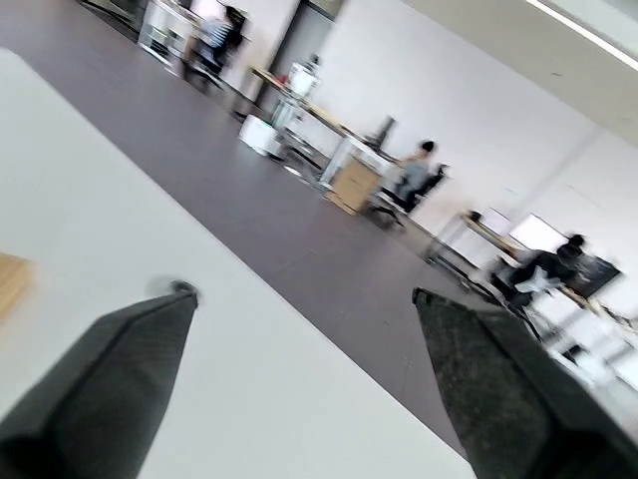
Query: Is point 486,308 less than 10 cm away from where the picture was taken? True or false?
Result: true
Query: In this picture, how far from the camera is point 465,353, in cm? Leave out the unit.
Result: 7.3
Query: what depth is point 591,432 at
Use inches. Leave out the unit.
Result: 1.8
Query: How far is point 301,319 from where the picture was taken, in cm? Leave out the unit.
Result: 36.9
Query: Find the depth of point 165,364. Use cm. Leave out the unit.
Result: 8.3
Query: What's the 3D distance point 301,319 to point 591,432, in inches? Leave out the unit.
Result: 13.1
